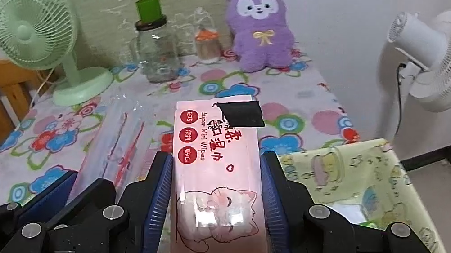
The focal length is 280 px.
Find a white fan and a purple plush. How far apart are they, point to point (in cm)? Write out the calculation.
White fan: pixel (446, 50), depth ≈ 50.5 cm
Purple plush: pixel (256, 9), depth ≈ 58.5 cm
Offset in the image plane ≈ 48.9 cm
Depth offset = 58.5 − 50.5 = 8.0 cm
Distance = √(offset in the image plane² + depth offset²) = √(48.9² + 8.0²) = 49.6 cm
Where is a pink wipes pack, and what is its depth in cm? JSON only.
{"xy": [218, 246], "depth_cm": 10.1}
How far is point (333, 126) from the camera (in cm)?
40.7
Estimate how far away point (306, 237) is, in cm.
7.1
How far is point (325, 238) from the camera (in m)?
0.065
